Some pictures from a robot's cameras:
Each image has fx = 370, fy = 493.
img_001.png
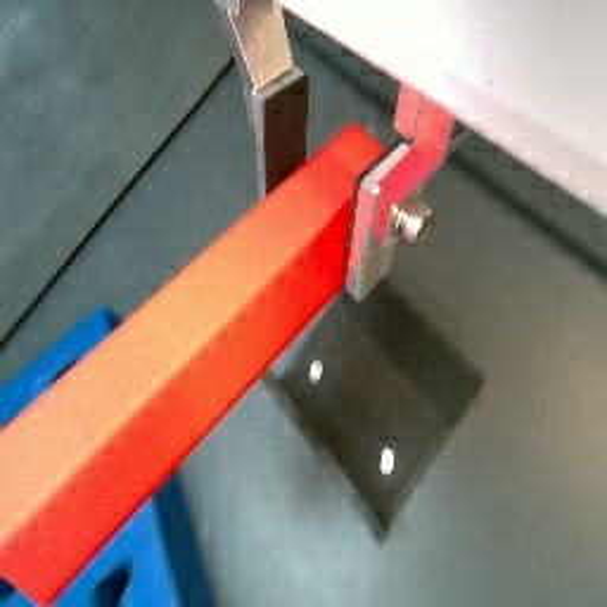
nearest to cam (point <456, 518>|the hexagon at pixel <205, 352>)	The hexagon at pixel <205, 352>
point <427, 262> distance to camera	31.8 centimetres
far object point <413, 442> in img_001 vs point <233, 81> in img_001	Point <233, 81> in img_001
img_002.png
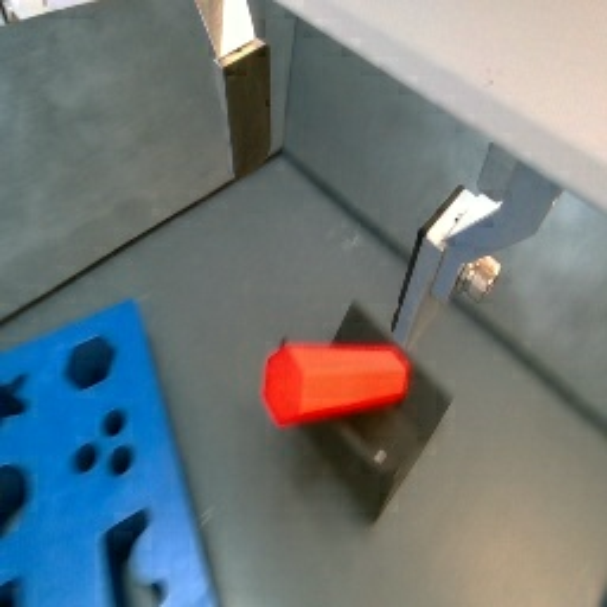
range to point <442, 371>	39.5 centimetres
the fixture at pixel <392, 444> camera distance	34.2 centimetres
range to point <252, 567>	29.2 centimetres
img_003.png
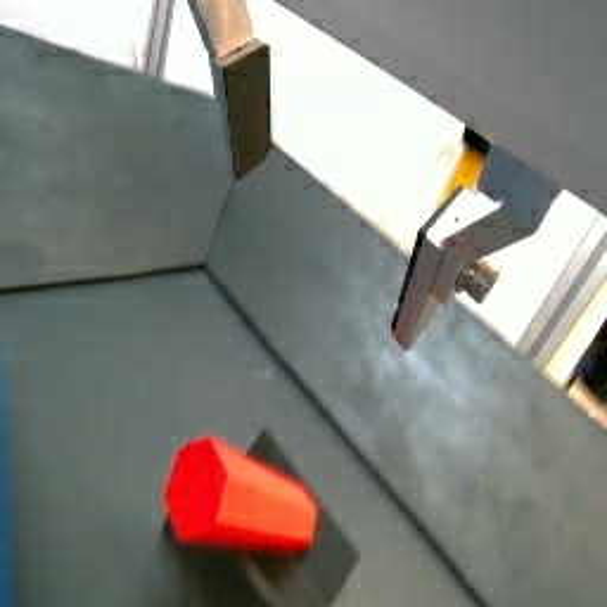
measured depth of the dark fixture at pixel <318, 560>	31.0 centimetres
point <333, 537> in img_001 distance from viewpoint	27.7 centimetres
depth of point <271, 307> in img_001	12.5 centimetres
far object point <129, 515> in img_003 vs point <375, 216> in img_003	Point <375, 216> in img_003
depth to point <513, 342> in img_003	54.1 centimetres
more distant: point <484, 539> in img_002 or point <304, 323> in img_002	Point <304, 323> in img_002
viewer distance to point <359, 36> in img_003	8.2 centimetres
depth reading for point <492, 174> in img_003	8.8 centimetres
